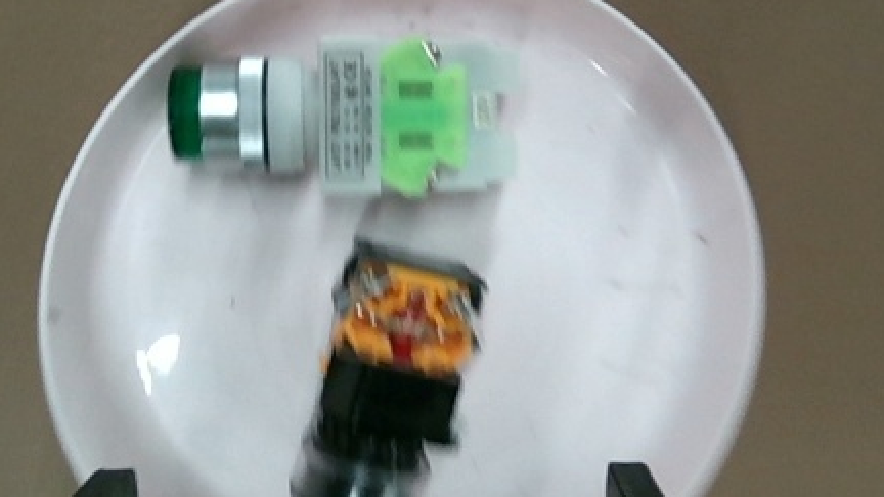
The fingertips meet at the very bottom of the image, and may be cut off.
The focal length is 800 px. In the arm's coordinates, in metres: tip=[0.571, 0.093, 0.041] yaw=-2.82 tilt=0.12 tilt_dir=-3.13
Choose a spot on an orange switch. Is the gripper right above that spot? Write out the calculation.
Orange switch: at (391, 381)
Where the gripper would land: (372, 425)
Offset right in the picture ≈ 0.005 m
Offset up in the picture ≈ 0.011 m
Picture right, in the arm's axes = (cos(yaw), sin(yaw)) = (cos(-2.82), sin(-2.82)) = (-0.949, -0.316)
Picture up, in the arm's axes = (-sin(yaw), cos(yaw)) = (0.316, -0.949)
Move = offset right × picture right + offset up × picture up = 0.005 × (-0.949, -0.316) + 0.011 × (0.316, -0.949) = (-0.001, -0.012) m
Goal = tip + move = (0.571, 0.093) + (-0.001, -0.012) = (0.570, 0.081) m
Length of the move = √((-0.001)² + (-0.012)²) = 0.012 m
Lined up (within 0.02 m)? 0.012 < 0.02, so yes
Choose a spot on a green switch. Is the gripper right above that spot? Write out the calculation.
Green switch: at (340, 115)
Where the gripper would land: (372, 425)
Offset right in the picture ≈ -0.005 m
Offset up in the picture ≈ 0.076 m
Picture right, in the arm's axes = (cos(yaw), sin(yaw)) = (cos(-2.82), sin(-2.82)) = (-0.949, -0.316)
Picture up, in the arm's axes = (-sin(yaw), cos(yaw)) = (0.316, -0.949)
Move = offset right × picture right + offset up × picture up = -0.005 × (-0.949, -0.316) + 0.076 × (0.316, -0.949) = (0.029, -0.071) m
Goal = tip + move = (0.571, 0.093) + (0.029, -0.071) = (0.600, 0.022) m
Length of the move = √(0.029² + (-0.071)²) = 0.077 m
Lined up (within 0.02 m)? 0.077 ≥ 0.02, so no
